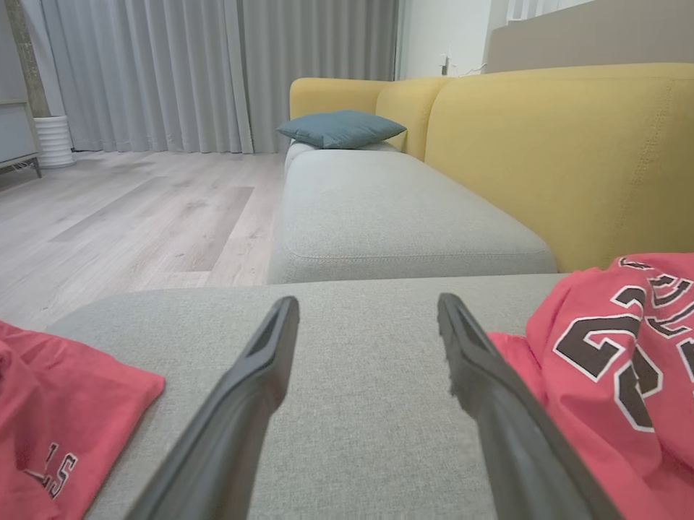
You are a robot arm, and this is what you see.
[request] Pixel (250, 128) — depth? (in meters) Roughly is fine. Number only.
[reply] 3.57
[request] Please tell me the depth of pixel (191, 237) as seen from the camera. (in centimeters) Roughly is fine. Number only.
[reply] 157
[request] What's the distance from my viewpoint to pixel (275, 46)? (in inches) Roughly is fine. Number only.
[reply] 131
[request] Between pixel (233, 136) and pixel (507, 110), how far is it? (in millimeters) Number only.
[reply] 3160
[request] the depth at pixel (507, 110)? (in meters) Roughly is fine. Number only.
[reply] 0.94
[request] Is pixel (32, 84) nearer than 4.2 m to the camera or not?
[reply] Yes.
